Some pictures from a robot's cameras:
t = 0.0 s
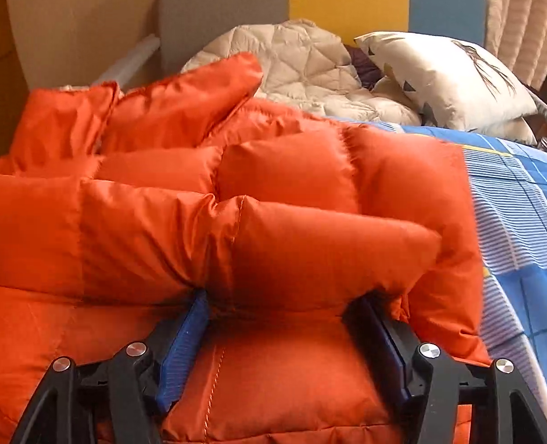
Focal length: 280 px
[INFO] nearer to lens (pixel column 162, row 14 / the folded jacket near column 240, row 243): the folded jacket near column 240, row 243
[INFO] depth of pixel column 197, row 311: 9.0 cm
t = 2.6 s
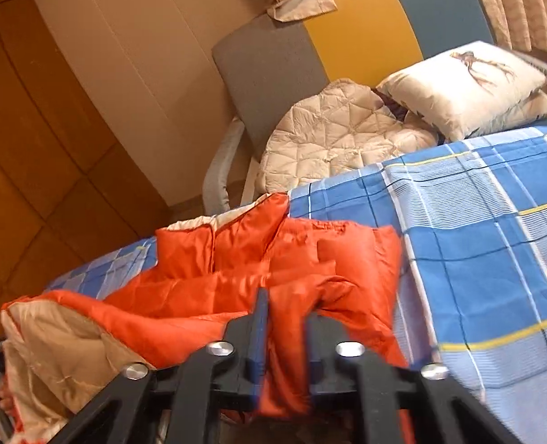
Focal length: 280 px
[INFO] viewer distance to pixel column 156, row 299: 30.1 cm
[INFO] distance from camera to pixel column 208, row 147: 147.7 cm
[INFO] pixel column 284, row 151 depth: 75.7 cm
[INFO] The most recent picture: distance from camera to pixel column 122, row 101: 131.0 cm
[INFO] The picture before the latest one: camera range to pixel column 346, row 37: 61.5 cm
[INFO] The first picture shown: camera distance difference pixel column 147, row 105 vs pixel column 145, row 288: 5.3 cm
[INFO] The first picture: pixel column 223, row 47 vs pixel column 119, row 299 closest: pixel column 119, row 299
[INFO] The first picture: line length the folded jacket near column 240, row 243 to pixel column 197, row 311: 2.9 cm
